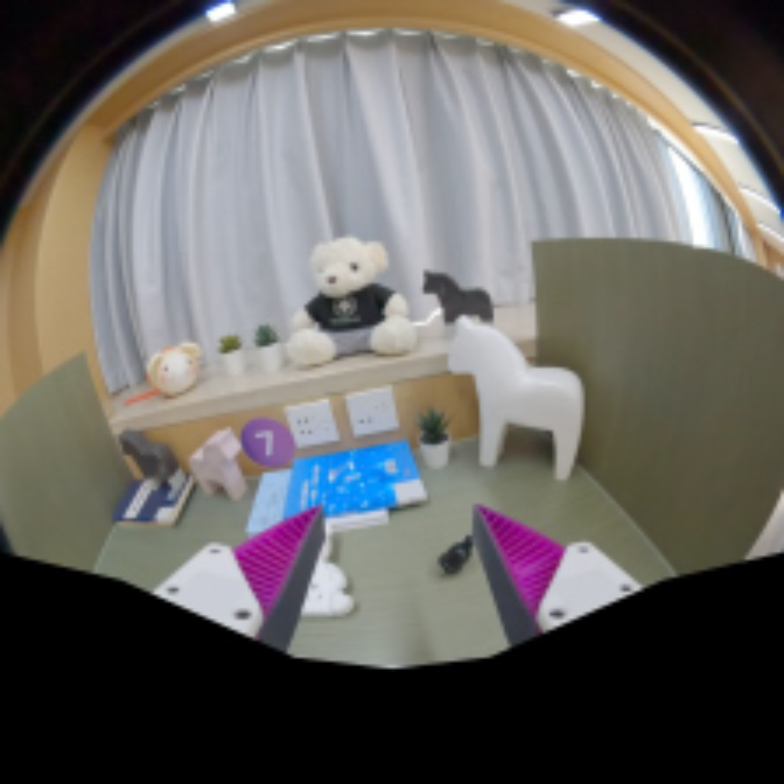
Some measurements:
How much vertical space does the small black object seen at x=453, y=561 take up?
About 3.5 centimetres.
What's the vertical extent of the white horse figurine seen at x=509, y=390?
About 24.5 centimetres.
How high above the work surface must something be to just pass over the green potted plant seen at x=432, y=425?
About 10.0 centimetres.
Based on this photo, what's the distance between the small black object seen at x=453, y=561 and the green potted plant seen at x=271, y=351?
About 51.6 centimetres.
